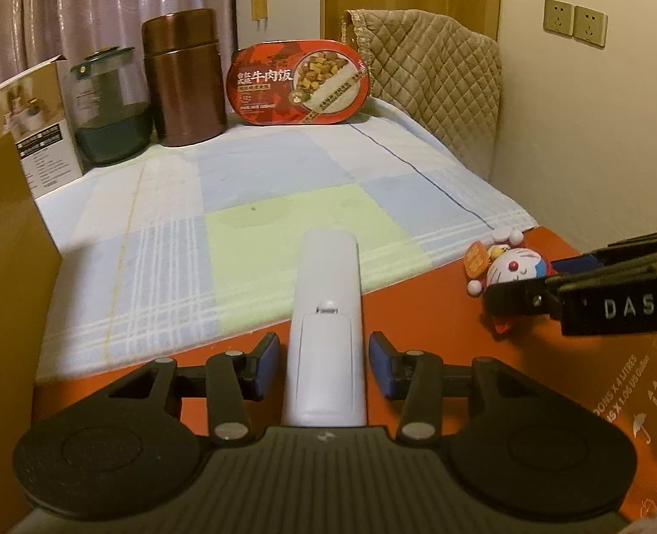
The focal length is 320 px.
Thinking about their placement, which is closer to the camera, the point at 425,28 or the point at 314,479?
the point at 314,479

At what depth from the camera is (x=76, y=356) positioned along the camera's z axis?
0.489ft

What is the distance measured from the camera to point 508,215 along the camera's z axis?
26.5 centimetres

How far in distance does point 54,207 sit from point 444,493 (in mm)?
445

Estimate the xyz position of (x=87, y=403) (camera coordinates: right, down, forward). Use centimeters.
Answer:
(-6.0, 3.5, 5.8)

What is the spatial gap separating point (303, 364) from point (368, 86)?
40.4cm

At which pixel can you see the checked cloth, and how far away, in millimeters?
(265,194), 283 millimeters

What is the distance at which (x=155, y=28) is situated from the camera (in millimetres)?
280

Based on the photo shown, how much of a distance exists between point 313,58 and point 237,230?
11.91 inches

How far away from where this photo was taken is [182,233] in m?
0.240

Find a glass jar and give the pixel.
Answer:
(110, 113)

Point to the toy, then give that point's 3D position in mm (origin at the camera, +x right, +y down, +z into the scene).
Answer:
[511, 265], at (102, 0, 158)

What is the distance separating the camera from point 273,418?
13.1 cm

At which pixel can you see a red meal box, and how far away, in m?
(299, 88), 0.402 m

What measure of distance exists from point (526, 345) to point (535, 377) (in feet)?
0.076

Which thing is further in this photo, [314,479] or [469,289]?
[469,289]

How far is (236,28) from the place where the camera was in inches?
37.18

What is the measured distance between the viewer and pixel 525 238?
0.795 ft

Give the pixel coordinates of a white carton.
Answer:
[37,131]

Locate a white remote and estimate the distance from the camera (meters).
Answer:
[327,332], 0.148 meters

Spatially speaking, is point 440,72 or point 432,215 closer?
point 432,215

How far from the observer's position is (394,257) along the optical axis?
222 mm

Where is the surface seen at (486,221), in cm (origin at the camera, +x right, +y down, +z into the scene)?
(13.9, -3.9, 25.5)
